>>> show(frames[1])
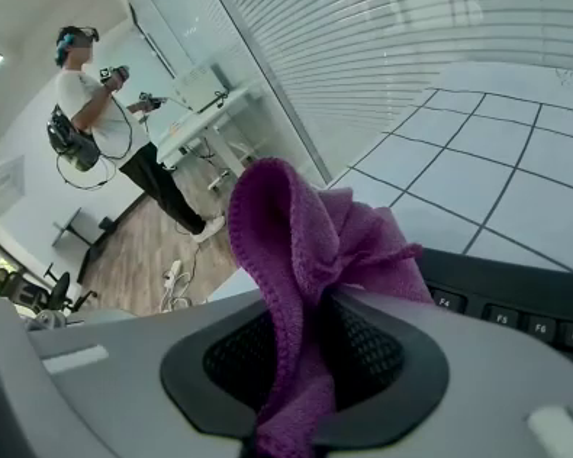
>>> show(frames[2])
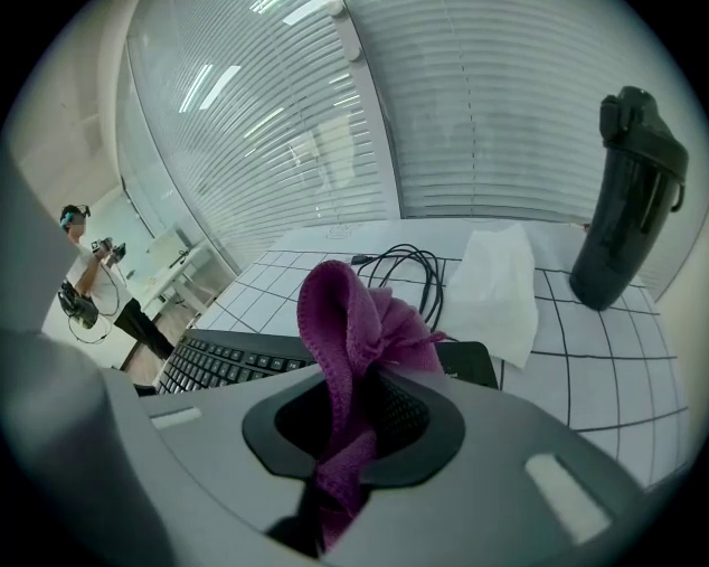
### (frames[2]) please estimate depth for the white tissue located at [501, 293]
Roughly 0.5 ft from the viewpoint.

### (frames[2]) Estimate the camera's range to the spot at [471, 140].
Roughly 0.7 ft.

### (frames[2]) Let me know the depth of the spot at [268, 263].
Approximately 1.2 ft.

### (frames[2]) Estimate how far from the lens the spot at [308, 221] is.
About 1.7 ft from the camera.

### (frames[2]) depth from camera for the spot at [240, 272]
About 3.5 ft from the camera.

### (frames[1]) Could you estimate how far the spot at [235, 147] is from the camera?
7.1 ft.

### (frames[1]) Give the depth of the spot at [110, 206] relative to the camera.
Around 10.9 ft.

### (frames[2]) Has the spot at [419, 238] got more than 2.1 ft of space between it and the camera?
no

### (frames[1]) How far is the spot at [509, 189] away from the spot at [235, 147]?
Around 7.7 ft.

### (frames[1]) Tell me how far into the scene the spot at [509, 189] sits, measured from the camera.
It's about 0.4 ft away.

